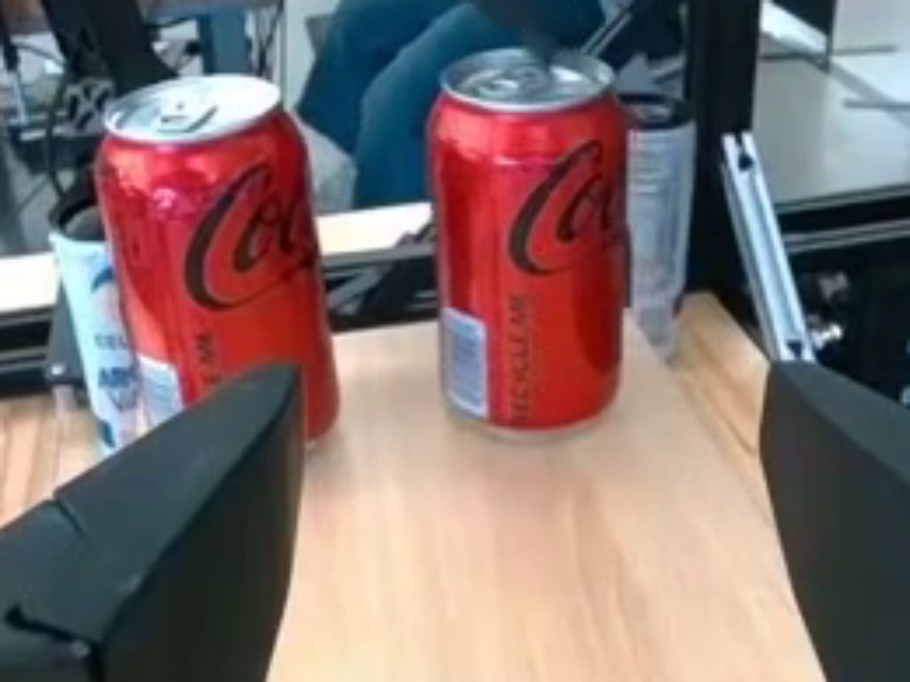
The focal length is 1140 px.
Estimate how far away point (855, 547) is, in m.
0.09
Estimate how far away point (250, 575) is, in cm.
8.4
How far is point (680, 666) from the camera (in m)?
0.30
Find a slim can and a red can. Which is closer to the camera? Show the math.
Slim can: pixel (75, 239), depth ≈ 55.8 cm
Red can: pixel (526, 120), depth ≈ 35.5 cm
Compare the depths: 35.5 < 55.8
Closer to the camera: red can
